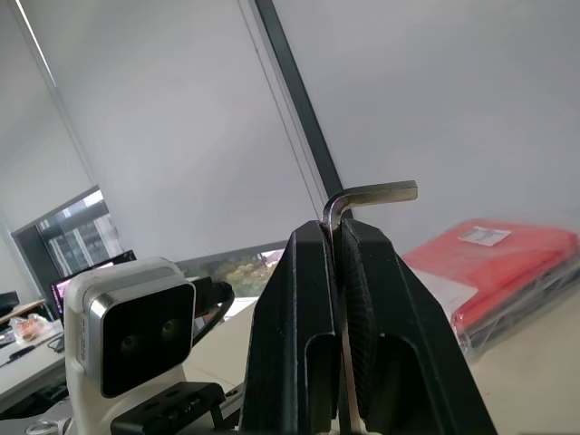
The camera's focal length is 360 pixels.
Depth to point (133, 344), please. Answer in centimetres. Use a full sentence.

Seen from the camera, point (133, 344) lies at a depth of 13 centimetres.

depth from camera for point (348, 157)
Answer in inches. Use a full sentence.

Point (348, 157) lies at roughly 38 inches from the camera.

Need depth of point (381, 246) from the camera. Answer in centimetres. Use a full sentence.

The camera is separated from point (381, 246) by 8 centimetres.

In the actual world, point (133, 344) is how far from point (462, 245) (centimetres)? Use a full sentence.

A string stretched from point (133, 344) to point (462, 245) would measure 47 centimetres.

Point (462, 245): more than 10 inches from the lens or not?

yep

